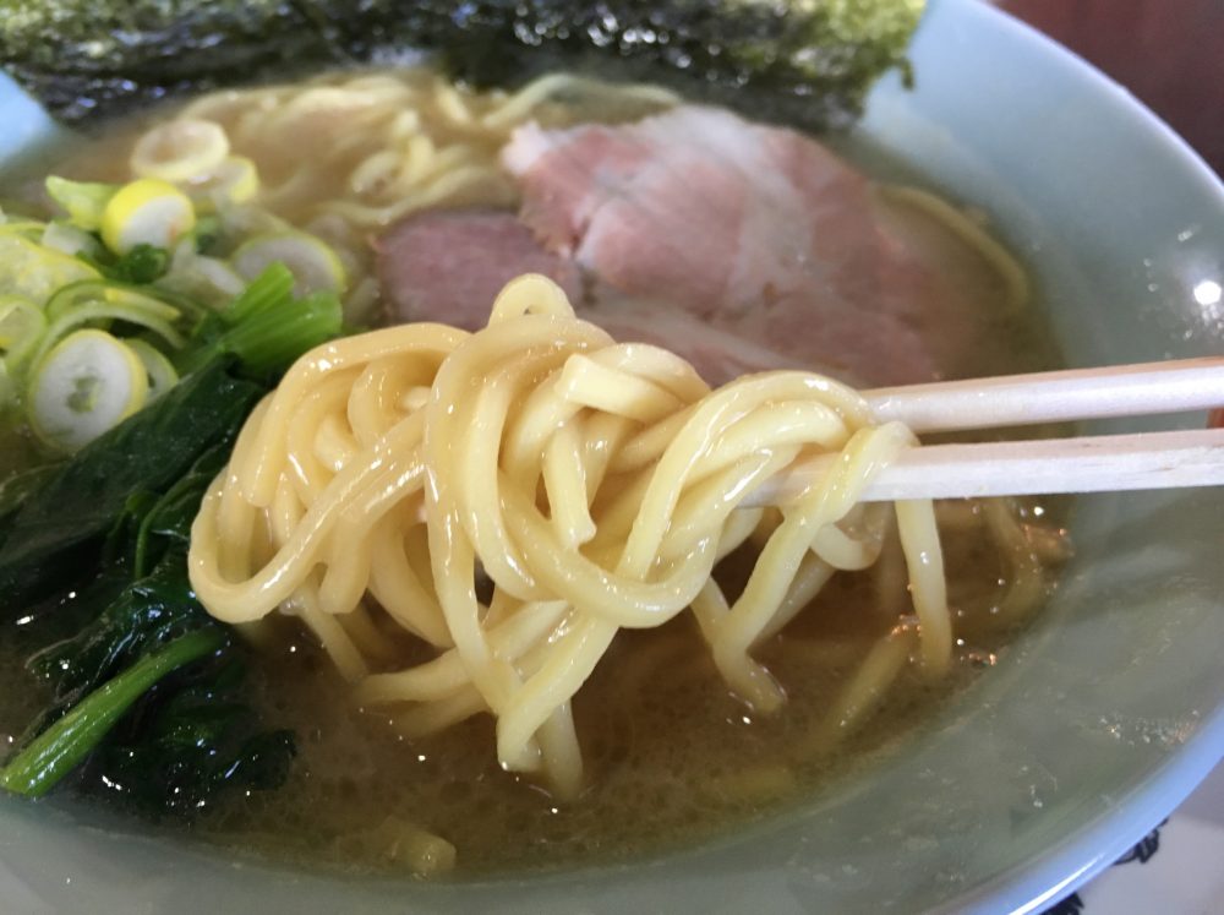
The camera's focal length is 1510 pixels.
How far does the noodle bundle near <544, 521> extend at its longest, in centimetres?
8.4 cm
Could you figure out which of the noodle bundle near <544, 521> and the chashu pork slice near <741, 241> is farther away?
the chashu pork slice
